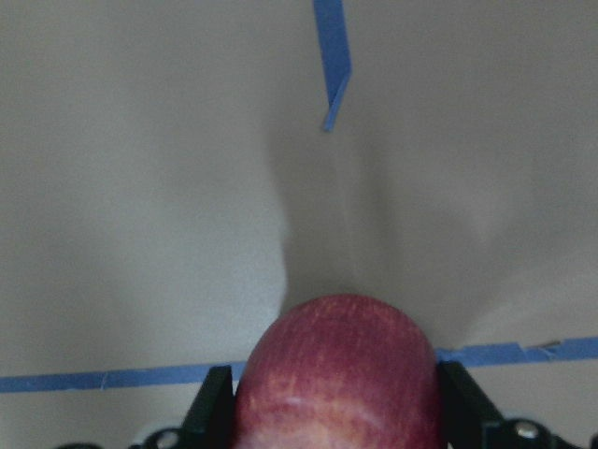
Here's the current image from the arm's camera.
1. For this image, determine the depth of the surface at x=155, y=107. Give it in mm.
170 mm
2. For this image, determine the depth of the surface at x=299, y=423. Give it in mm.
132 mm
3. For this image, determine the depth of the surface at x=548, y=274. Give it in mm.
160 mm
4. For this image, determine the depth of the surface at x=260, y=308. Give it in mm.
188 mm
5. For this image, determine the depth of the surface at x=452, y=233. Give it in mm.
163 mm
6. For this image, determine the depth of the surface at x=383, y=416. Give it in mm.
131 mm
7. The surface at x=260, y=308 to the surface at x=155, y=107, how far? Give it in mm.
93 mm
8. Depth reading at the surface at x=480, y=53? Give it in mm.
143 mm
